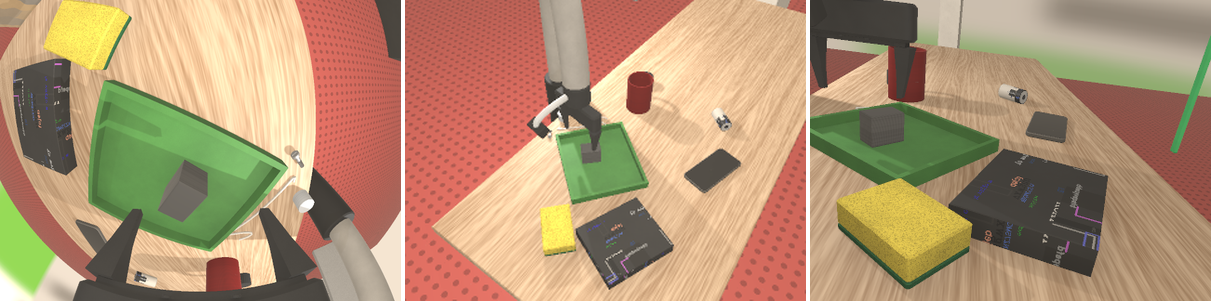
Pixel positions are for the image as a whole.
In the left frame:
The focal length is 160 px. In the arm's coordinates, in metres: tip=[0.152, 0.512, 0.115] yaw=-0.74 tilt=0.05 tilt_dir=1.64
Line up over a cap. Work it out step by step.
Cap: at (302, 201)
Spot straight below the gripper: (201, 193)
Error right in the image: about 0.138 m
Error up in the image: about -0.043 m
Image right, in the arm's axes = (cos(yaw), sin(yaw)) = (cos(-0.74), sin(-0.74)) = (0.738, -0.674)
Image up, in the arm's axes = (-sin(yaw), cos(yaw)) = (0.674, 0.738)
Move = error right * image right + error up * image up = 0.138 * (0.738, -0.674) + (-0.043) * (0.674, 0.738) = (0.073, -0.125) m
Target = tip + move = (0.152, 0.512) + (0.073, -0.125) = (0.225, 0.387) m
Length of the move = sqrt(0.073^2 + (-0.125)^2) = 0.145 m
Already lined up (within 0.02 m)? 0.145 >= 0.02, so no
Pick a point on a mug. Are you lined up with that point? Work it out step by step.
Mug: at (223, 275)
Spot straight below the gripper: (201, 193)
Error right in the image: about 0.040 m
Error up in the image: about -0.216 m
Image right, in the arm's axes = (cos(yaw), sin(yaw)) = (cos(-0.74), sin(-0.74)) = (0.738, -0.674)
Image up, in the arm's axes = (-sin(yaw), cos(yaw)) = (0.674, 0.738)
Move = error right * image right + error up * image up = 0.040 * (0.738, -0.674) + (-0.216) * (0.674, 0.738) = (-0.116, -0.186) m
Target = tip + move = (0.152, 0.512) + (-0.116, -0.186) = (0.036, 0.326) m
Length of the move = sqrt((-0.116)^2 + (-0.186)^2) = 0.219 m
Lined up (within 0.02 m)? 0.219 >= 0.02, so no
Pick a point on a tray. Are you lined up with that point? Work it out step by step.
Tray: at (155, 155)
Spot straight below the gripper: (201, 193)
Error right in the image: about -0.055 m
Error up in the image: about 0.017 m
Image right, in the arm's axes = (cos(yaw), sin(yaw)) = (cos(-0.74), sin(-0.74)) = (0.738, -0.674)
Image up, in the arm's axes = (-sin(yaw), cos(yaw)) = (0.674, 0.738)
Move = error right * image right + error up * image up = -0.055 * (0.738, -0.674) + 0.017 * (0.674, 0.738) = (-0.029, 0.050) m
Target = tip + move = (0.152, 0.512) + (-0.029, 0.050) = (0.123, 0.562) m
Length of the move = sqrt((-0.029)^2 + 0.050^2) = 0.058 m
Lined up (within 0.02 m)? 0.058 >= 0.02, so no
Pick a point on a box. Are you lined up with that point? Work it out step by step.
Box: at (45, 114)
Spot straight below the gripper: (201, 193)
Error right in the image: about -0.199 m
Error up in the image: about 0.085 m
Image right, in the arm's axes = (cos(yaw), sin(yaw)) = (cos(-0.74), sin(-0.74)) = (0.738, -0.674)
Image up, in the arm's axes = (-sin(yaw), cos(yaw)) = (0.674, 0.738)
Move = error right * image right + error up * image up = -0.199 * (0.738, -0.674) + 0.085 * (0.674, 0.738) = (-0.090, 0.197) m
Target = tip + move = (0.152, 0.512) + (-0.090, 0.197) = (0.062, 0.709) m
Length of the move = sqrt((-0.090)^2 + 0.197^2) = 0.217 m
Lined up (within 0.02 m)? 0.217 >= 0.02, so no
